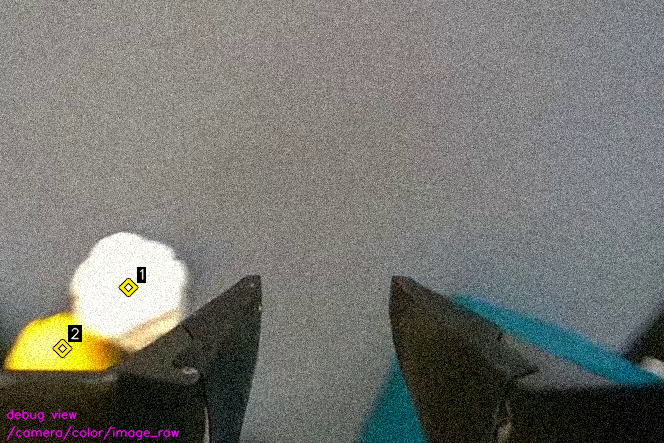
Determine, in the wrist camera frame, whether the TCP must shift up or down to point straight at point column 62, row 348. down
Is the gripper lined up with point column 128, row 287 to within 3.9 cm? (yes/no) no
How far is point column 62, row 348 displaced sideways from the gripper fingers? left: 12.3 cm
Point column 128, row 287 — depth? 20.1 cm
